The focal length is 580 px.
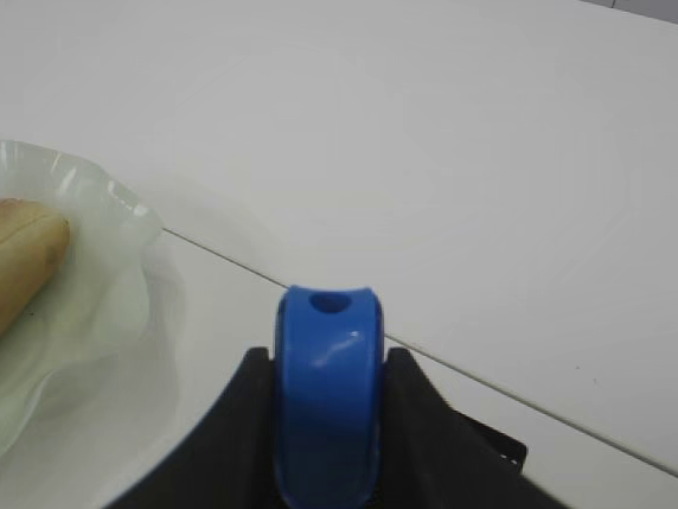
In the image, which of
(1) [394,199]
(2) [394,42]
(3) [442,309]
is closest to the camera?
(3) [442,309]

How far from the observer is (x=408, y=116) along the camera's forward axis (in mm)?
495

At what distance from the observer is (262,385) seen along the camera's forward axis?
100mm

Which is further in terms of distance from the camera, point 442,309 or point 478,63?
point 478,63

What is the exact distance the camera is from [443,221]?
40.0cm

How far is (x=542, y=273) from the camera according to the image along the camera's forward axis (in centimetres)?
37.0

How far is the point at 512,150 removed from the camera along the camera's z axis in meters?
0.47

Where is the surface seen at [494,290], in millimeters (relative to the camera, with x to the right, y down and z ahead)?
(95, 22, 357)

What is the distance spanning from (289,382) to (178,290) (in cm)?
25.6

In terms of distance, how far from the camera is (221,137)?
459mm

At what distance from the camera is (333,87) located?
1.723ft

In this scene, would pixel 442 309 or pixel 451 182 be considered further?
pixel 451 182

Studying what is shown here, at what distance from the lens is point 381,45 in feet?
1.94

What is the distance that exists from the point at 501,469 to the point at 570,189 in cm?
39.4

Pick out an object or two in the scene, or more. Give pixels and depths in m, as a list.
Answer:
- plate (91, 288): 0.315 m

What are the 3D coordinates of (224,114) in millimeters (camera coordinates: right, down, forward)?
(-96, -117, 483)

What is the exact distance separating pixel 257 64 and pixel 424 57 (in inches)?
6.51

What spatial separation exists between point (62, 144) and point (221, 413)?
1.362 ft
